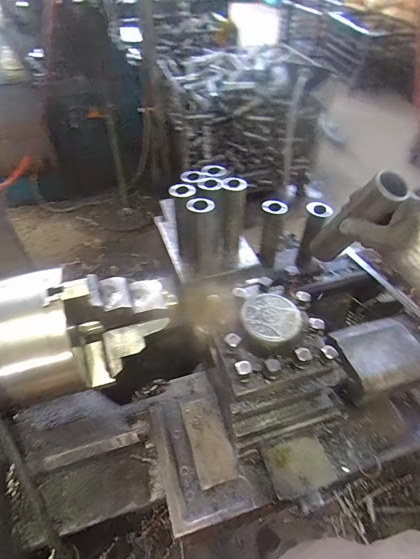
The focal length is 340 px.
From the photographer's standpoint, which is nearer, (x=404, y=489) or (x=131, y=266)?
(x=404, y=489)

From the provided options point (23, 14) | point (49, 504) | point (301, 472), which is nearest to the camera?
point (301, 472)

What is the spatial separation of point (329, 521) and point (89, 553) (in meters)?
0.829

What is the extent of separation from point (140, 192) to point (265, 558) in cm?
203.8

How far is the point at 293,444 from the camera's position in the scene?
543 mm

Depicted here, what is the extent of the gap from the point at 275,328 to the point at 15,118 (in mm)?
2256

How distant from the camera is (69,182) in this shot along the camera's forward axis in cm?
225.9

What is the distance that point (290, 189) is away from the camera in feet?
7.797

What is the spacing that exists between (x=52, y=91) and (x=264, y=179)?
136.9 centimetres

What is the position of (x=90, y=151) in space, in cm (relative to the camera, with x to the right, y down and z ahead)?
(-76.7, -82.7, 219.5)

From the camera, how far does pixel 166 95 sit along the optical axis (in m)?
2.001

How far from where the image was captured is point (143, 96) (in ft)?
6.631

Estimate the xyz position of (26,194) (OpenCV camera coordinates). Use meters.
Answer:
(-1.198, -0.553, 2.222)

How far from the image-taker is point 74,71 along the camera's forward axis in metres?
1.954

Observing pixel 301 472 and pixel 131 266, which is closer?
pixel 301 472

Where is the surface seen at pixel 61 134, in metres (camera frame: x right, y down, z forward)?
(-0.932, -0.906, 2.138)

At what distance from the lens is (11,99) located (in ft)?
6.498

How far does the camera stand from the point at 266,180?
7.300ft

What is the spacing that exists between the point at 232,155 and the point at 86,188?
100.6 centimetres

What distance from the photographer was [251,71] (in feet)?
6.418

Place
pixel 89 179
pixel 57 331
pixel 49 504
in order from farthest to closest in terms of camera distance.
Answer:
1. pixel 89 179
2. pixel 49 504
3. pixel 57 331

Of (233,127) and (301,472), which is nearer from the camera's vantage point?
(301,472)

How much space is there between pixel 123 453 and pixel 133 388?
28.7cm
